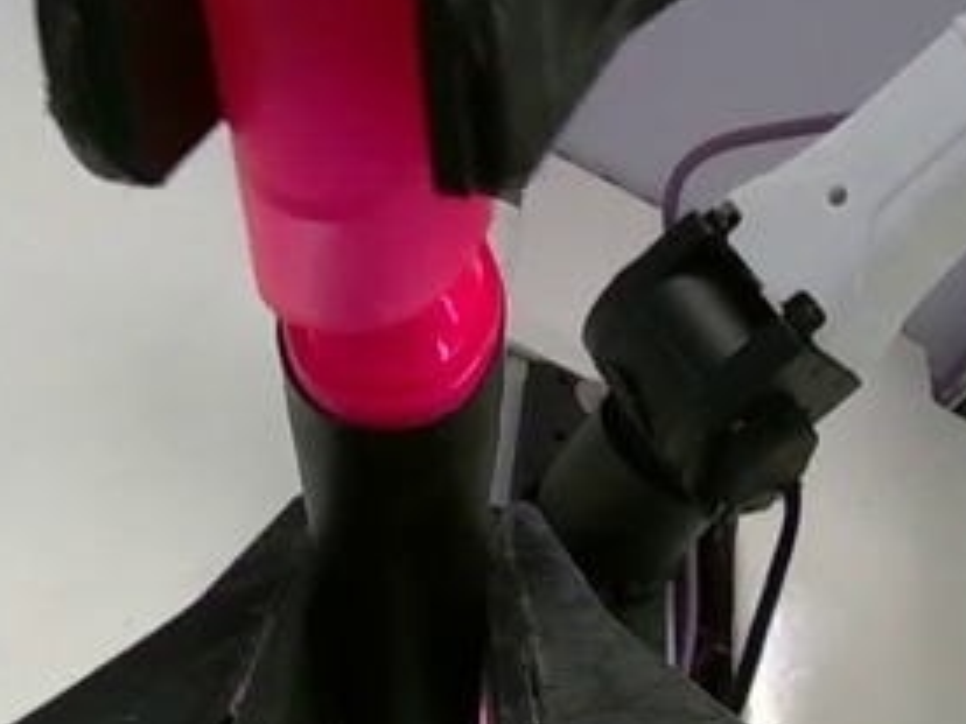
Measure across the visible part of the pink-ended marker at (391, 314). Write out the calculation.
Real span ≈ 1.7 cm
Edge pixels: (281, 329), (503, 300)
Span in the image = √((503 − 281)² + (329 − 300)²) = 224 px
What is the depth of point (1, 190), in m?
0.543
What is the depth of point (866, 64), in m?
0.729
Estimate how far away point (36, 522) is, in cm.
43.8
